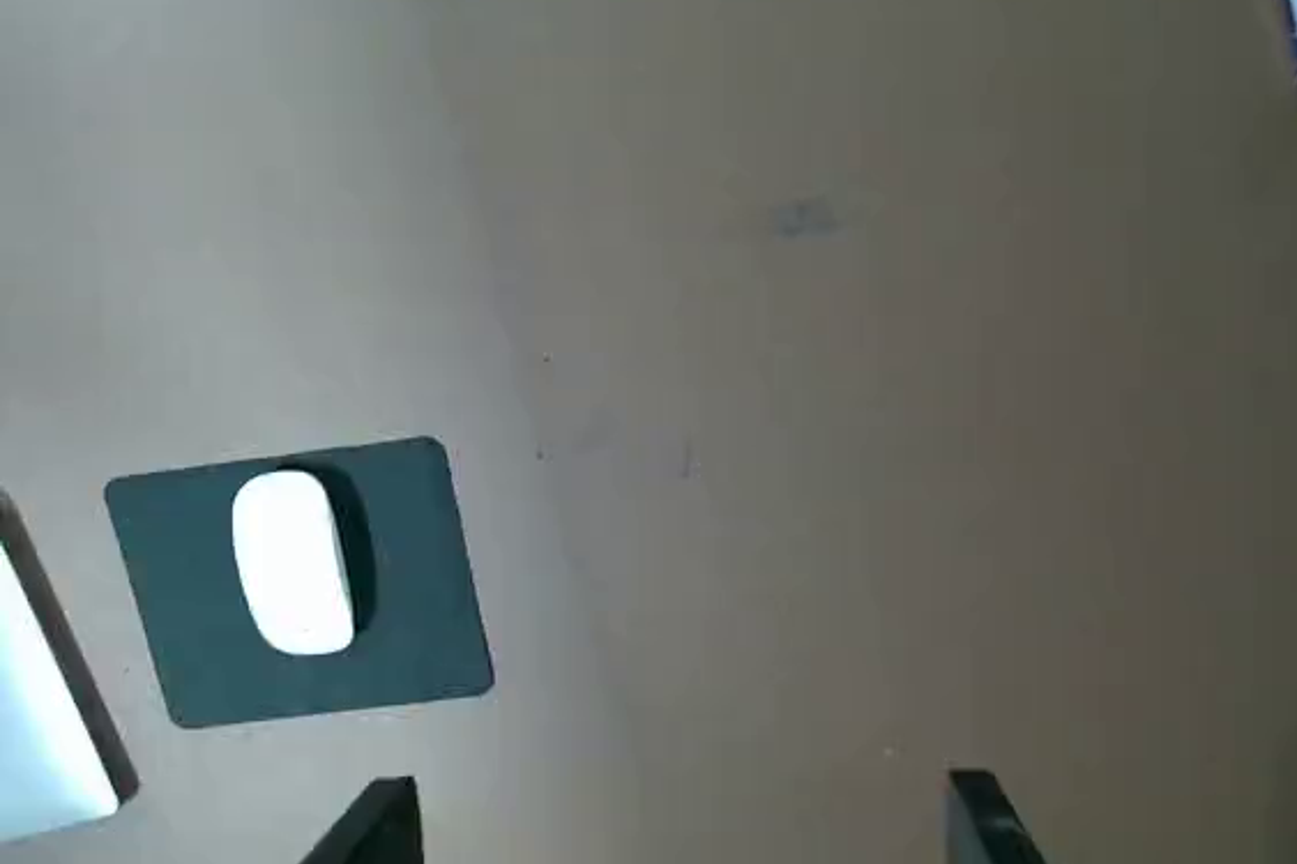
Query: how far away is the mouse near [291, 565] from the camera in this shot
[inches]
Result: 20.3 in.
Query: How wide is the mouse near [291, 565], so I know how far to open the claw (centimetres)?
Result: 6.4 cm.
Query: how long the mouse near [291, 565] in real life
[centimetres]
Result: 11.0 cm.
